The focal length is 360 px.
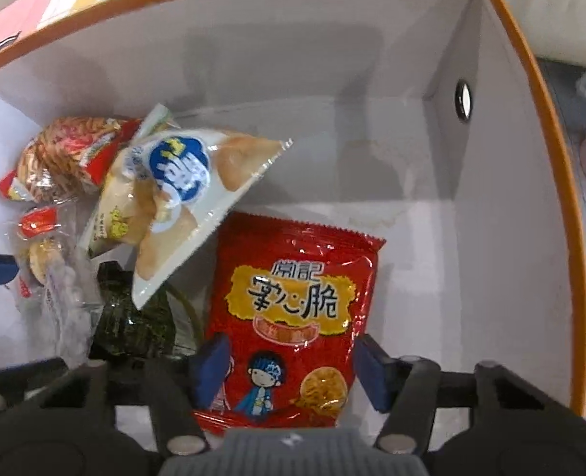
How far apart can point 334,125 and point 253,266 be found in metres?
0.101

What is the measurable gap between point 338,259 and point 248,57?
0.118 metres

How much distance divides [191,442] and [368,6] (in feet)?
0.570

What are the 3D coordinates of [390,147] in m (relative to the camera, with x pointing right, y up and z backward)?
(0.059, 0.056, -0.209)

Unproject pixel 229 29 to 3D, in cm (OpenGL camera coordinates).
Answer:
(-3.1, 10.2, -15.2)

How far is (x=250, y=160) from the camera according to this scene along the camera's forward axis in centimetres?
16.7

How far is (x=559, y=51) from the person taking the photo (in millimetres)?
446

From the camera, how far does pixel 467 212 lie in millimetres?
171

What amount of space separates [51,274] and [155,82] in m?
0.128

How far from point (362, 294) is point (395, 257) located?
0.035 m

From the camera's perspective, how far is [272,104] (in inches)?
8.66

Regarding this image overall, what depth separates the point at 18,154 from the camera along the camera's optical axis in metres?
0.195

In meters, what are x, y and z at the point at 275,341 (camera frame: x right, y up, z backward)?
(-0.009, -0.052, -0.174)

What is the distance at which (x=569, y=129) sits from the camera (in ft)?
1.965

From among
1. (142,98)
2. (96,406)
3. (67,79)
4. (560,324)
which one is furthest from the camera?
(142,98)

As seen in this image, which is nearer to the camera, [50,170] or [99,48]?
[99,48]

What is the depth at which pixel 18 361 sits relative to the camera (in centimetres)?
18.3

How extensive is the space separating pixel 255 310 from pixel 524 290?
4.95 inches

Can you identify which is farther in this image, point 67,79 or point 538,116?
point 67,79

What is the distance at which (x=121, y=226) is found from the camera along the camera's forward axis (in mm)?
175

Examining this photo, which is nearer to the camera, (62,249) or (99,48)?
(99,48)

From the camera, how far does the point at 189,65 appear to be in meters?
0.176

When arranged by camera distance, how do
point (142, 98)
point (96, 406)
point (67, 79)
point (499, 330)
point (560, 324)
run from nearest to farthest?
1. point (96, 406)
2. point (560, 324)
3. point (499, 330)
4. point (67, 79)
5. point (142, 98)
